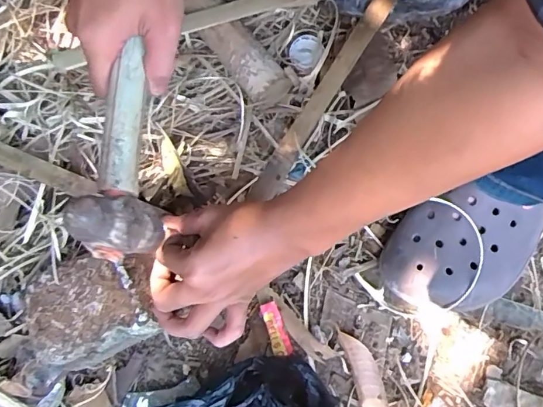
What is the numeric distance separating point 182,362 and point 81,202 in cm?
25.4

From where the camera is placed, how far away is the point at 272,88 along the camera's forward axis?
18.41 inches

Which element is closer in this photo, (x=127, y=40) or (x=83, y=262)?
(x=127, y=40)

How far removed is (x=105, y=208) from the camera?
0.872 feet

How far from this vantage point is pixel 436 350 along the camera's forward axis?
43.5 centimetres

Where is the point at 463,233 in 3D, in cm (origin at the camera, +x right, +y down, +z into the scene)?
(17.2, 2.7, 41.2)

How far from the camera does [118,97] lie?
1.008 feet

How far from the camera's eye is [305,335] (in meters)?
0.434

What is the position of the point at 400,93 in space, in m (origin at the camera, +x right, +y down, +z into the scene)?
(0.077, -0.066, 0.274)

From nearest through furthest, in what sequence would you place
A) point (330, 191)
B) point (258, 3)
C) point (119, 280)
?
point (330, 191) < point (119, 280) < point (258, 3)

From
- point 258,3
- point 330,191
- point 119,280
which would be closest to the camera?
point 330,191

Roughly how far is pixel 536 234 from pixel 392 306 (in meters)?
0.149

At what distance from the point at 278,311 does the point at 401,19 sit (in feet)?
1.125

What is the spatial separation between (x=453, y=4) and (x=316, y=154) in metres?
0.227

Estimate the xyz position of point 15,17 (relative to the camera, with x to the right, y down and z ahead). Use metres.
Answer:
(-0.274, -0.199, 0.503)

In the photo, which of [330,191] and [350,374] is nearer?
[330,191]

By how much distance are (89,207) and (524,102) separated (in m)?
0.231

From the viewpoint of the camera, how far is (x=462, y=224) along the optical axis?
410 millimetres

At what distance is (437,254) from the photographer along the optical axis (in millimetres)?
412

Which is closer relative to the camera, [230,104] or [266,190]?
[266,190]

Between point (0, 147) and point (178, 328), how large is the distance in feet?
0.857

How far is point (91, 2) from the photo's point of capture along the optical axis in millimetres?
296

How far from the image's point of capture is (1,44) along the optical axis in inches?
20.56
